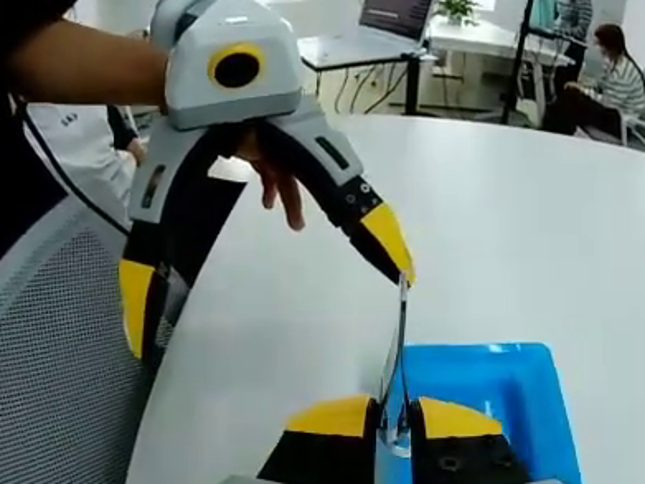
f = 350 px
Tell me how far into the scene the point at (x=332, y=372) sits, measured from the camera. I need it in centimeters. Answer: The range from the camera to the point at (x=332, y=372) is 28.0 cm.
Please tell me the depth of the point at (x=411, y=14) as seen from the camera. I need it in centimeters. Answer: From the viewpoint of this photo, the point at (x=411, y=14) is 67.0 cm away.
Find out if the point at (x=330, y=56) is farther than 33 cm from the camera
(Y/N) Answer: Y
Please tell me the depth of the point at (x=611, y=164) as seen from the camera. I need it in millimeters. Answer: From the lens, the point at (x=611, y=164) is about 519 mm away.
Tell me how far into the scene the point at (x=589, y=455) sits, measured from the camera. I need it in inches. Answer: The point at (x=589, y=455) has a depth from the camera of 7.1 in.
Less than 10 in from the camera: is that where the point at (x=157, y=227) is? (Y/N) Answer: Y
